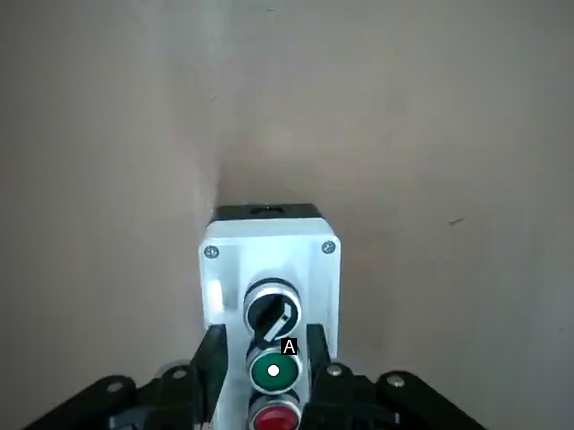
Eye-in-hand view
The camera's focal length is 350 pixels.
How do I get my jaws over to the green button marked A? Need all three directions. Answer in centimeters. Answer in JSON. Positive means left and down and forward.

{"left_cm": -0.1, "down_cm": 2.5, "forward_cm": 1.6}

